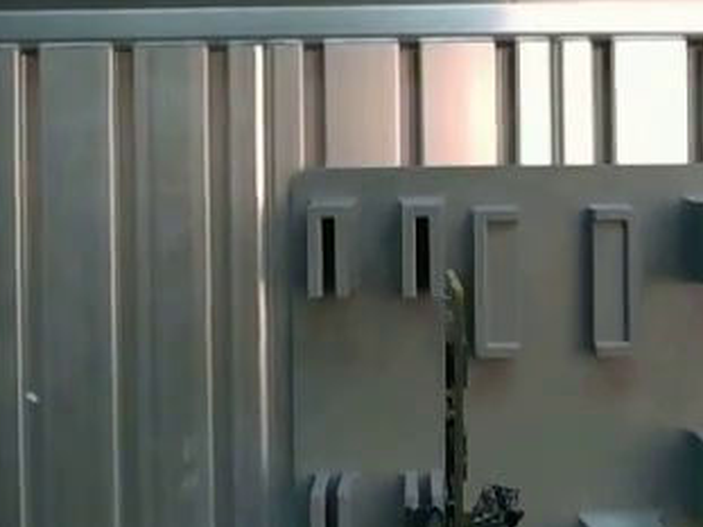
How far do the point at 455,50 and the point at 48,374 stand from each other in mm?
215

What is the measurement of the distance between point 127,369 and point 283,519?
0.293ft

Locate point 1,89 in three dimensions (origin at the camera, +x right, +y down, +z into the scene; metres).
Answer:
(-0.146, -0.073, 0.374)

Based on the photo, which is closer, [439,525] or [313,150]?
[439,525]

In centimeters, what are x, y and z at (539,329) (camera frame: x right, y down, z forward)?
(7.6, 2.6, 36.4)

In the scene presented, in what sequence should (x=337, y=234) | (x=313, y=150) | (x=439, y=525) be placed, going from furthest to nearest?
(x=313, y=150) → (x=337, y=234) → (x=439, y=525)

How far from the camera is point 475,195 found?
0.361 metres

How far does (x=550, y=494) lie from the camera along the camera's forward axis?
37.2cm

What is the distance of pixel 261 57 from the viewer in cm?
36.8

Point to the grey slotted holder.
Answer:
(545, 399)

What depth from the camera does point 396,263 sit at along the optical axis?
0.365m

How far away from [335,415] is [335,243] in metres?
0.072

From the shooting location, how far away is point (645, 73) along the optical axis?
35.8 cm

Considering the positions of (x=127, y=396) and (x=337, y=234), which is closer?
(x=337, y=234)

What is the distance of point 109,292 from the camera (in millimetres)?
378

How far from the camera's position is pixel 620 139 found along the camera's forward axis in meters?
0.360

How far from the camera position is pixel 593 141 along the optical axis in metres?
0.363

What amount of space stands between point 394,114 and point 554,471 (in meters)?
0.160
